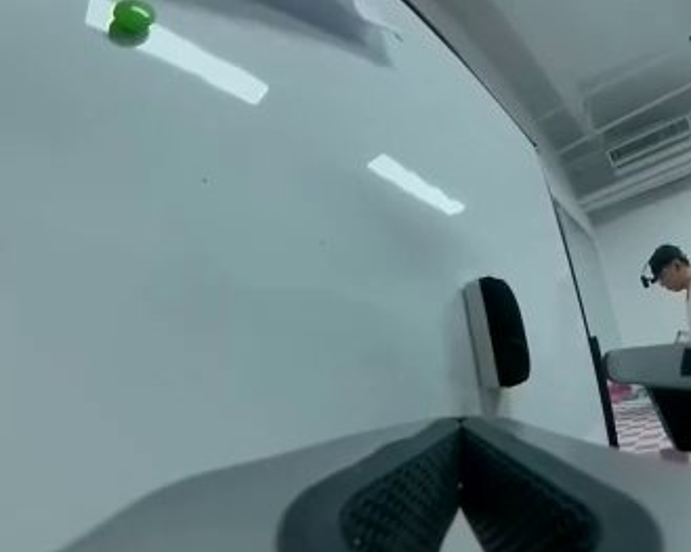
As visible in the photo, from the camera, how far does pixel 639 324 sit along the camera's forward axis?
229.4 centimetres

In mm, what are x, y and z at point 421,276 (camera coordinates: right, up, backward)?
(63, 0, -264)

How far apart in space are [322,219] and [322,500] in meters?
0.178

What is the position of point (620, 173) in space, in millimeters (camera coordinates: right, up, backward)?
(2973, 1202, -2529)

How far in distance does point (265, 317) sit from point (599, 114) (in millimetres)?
3804

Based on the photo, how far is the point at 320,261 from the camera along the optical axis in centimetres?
20.9

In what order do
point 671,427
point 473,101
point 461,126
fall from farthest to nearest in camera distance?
point 473,101
point 461,126
point 671,427

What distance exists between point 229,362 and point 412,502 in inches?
4.34

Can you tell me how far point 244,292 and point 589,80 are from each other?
3486mm

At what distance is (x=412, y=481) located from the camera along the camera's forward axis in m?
0.080

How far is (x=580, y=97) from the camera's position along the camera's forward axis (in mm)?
2268

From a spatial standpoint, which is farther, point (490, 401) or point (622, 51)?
point (622, 51)

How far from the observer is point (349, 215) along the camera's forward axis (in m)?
0.236

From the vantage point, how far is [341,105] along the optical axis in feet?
0.865

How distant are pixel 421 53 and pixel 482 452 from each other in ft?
1.668

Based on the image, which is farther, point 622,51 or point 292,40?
point 622,51

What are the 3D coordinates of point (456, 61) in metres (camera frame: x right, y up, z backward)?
(0.184, 0.412, -0.506)

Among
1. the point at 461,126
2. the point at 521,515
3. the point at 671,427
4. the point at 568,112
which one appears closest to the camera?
the point at 521,515

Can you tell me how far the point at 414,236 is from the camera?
0.275m

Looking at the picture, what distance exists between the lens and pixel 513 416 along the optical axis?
0.278m

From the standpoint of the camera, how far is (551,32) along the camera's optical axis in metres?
1.831

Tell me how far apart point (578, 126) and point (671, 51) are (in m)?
1.249

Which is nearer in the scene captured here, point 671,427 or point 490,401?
point 671,427
